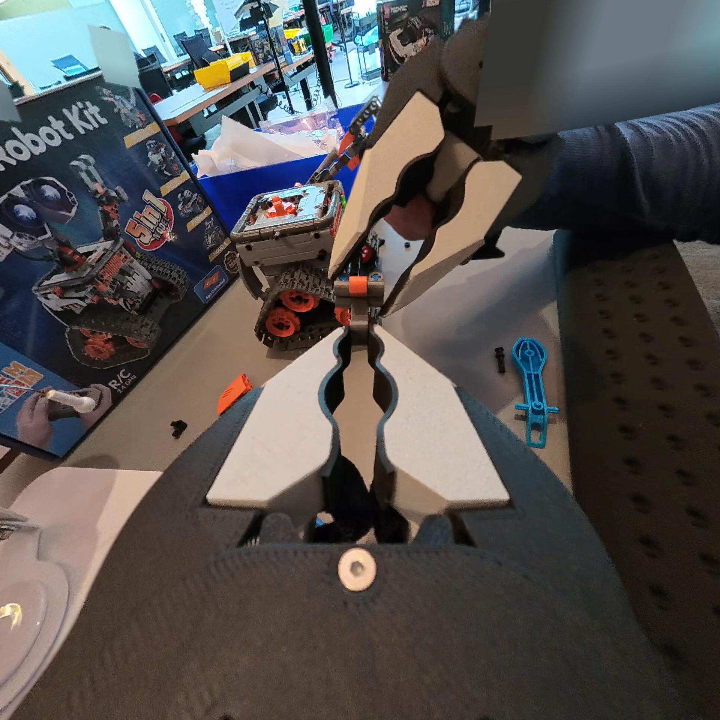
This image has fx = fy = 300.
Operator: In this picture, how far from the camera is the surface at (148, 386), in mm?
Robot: approximately 339 millimeters
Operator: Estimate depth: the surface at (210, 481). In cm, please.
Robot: approximately 6.7 centimeters
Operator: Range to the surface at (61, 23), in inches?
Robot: approximately 163.2 inches
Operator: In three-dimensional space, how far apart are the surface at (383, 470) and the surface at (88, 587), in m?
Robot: approximately 0.282 meters
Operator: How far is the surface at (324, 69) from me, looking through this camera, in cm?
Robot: approximately 117.8 centimeters
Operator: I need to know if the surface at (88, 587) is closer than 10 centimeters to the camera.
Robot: no
